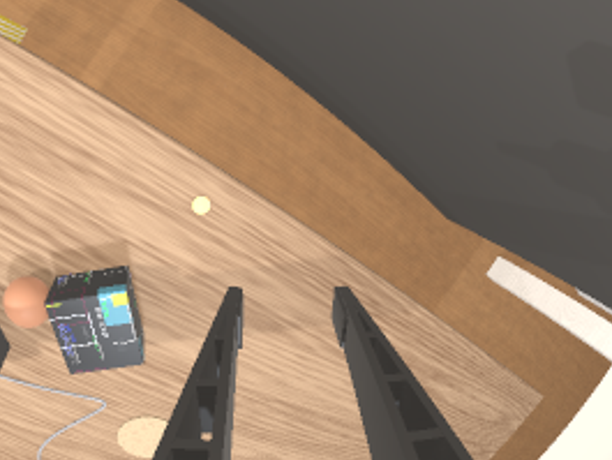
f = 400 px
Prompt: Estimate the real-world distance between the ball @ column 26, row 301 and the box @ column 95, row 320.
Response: 7.7cm

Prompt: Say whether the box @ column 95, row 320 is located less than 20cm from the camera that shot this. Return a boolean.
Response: false

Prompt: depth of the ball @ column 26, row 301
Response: 32.2cm

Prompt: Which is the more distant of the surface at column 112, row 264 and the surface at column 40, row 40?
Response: the surface at column 40, row 40

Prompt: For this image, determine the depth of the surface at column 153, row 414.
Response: 47.9cm

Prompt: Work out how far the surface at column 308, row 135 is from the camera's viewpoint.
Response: 124.7cm

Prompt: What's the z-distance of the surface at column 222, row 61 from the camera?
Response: 107.7cm

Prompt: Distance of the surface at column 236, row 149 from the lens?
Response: 117.8cm

